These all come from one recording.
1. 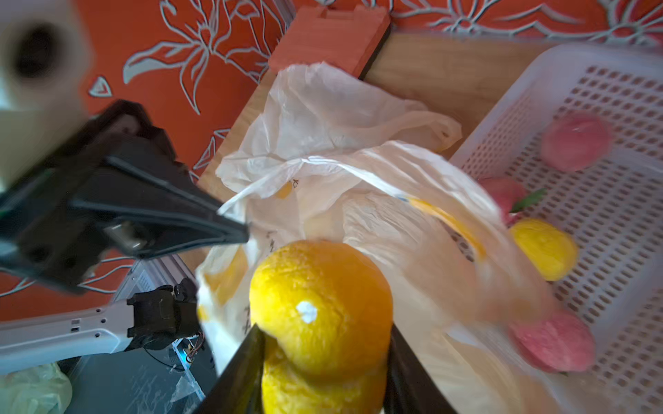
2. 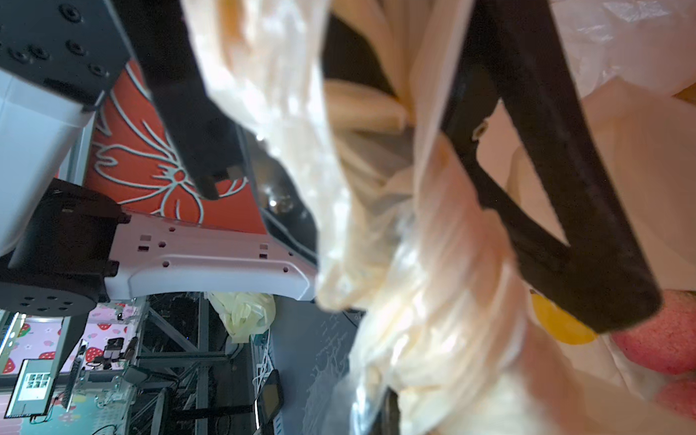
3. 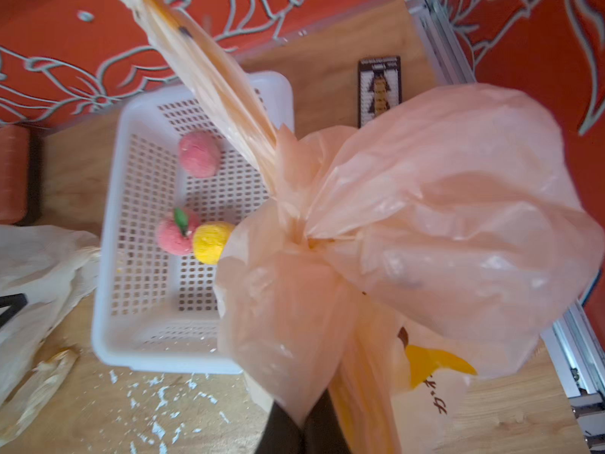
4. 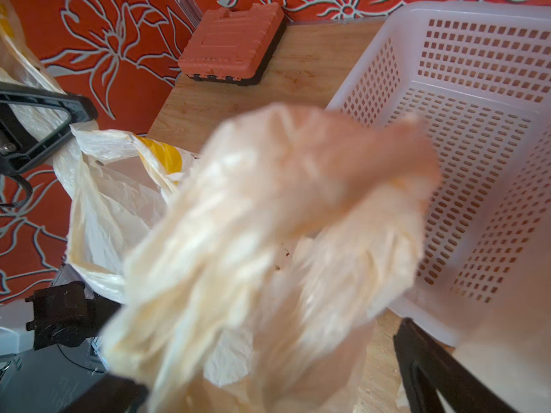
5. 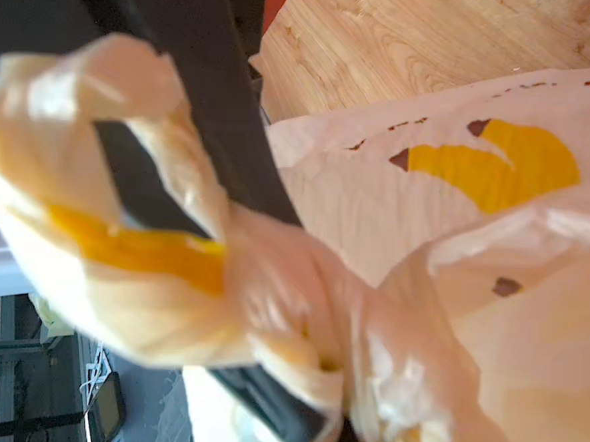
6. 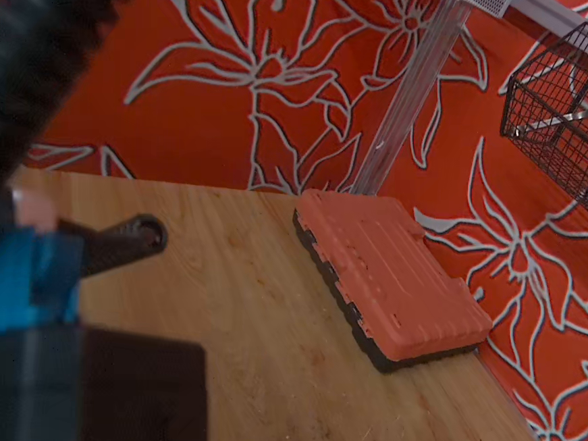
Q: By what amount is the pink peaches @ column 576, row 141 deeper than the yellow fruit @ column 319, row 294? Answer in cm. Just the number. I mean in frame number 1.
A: 21.7
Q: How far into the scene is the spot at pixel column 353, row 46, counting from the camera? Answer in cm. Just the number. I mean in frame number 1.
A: 50.7
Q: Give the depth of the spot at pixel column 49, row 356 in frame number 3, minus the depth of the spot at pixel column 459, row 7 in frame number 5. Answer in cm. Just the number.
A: 8.3
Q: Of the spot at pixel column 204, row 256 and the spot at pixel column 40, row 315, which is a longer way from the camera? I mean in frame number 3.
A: spot at pixel column 40, row 315
